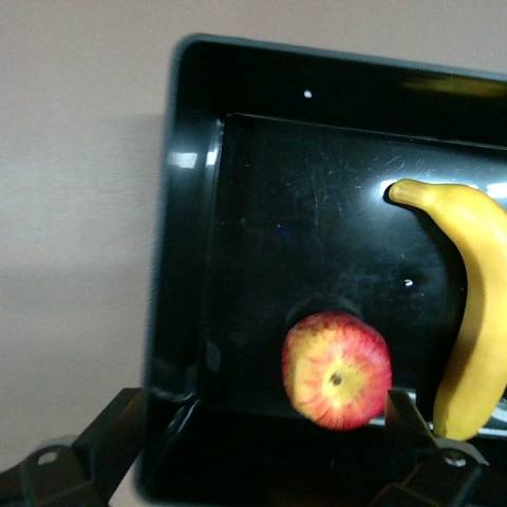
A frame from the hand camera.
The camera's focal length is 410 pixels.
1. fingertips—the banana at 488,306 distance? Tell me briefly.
Close to 18.0 cm.
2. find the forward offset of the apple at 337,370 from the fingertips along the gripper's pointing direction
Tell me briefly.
Approximately 8.0 cm.
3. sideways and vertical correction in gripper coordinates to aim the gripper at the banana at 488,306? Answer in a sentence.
The gripper should go 14.2 cm right and 2.0 cm up.
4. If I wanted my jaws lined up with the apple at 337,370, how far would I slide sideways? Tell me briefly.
Roughly 3.8 cm right.
